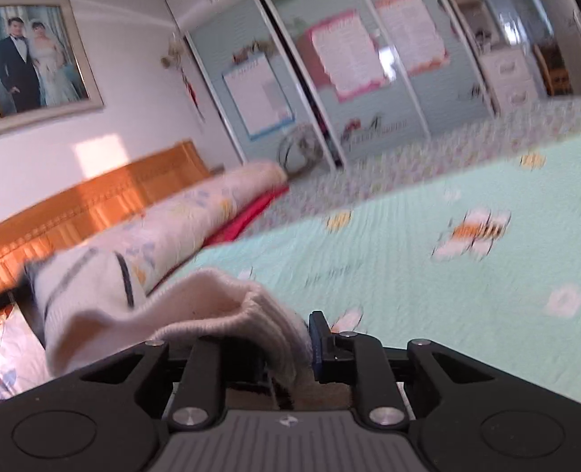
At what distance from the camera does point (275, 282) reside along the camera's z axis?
0.73 metres

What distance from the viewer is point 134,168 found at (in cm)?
152.8

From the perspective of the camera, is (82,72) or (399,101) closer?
(82,72)

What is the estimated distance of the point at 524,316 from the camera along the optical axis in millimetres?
305

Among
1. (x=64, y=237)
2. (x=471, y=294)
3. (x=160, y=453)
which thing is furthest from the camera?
(x=64, y=237)

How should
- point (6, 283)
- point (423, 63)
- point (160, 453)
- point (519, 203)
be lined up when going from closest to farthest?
point (160, 453) → point (519, 203) → point (6, 283) → point (423, 63)

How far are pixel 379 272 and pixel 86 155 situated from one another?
157.1 cm

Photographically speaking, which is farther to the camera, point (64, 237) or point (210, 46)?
point (210, 46)

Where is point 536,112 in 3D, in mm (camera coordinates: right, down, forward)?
(1035, -524, 1057)

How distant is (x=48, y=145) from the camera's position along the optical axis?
124.6cm

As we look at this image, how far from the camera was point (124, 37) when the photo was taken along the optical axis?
1.83 meters

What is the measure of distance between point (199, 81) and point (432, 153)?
212.1 centimetres

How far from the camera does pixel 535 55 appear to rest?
1.99 metres

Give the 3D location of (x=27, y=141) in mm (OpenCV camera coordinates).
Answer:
(-1212, -440, 1136)

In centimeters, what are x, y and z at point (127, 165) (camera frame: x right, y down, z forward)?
(-80.7, -35.2, 149.0)

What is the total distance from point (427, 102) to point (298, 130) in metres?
1.03

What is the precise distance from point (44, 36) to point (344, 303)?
203.1 cm

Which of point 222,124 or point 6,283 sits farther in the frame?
point 222,124

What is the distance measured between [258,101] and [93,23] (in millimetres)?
1455

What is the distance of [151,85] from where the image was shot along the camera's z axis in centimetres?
200.4

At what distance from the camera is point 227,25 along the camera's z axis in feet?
7.64

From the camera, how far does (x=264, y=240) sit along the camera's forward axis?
3.383 feet

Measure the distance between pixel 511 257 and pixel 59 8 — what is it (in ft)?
7.95
